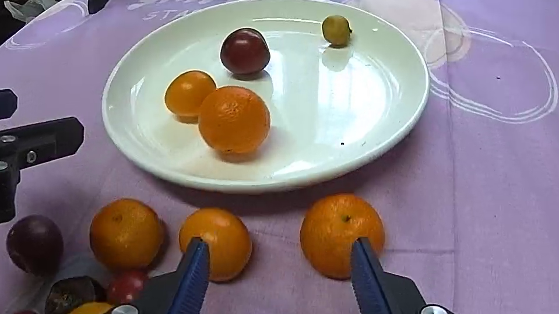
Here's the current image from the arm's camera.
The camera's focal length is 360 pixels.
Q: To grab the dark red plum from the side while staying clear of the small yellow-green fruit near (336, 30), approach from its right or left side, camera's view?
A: Left.
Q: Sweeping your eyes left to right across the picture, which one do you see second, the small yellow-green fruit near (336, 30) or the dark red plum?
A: The small yellow-green fruit.
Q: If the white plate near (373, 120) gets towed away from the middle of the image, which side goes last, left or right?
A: Left.
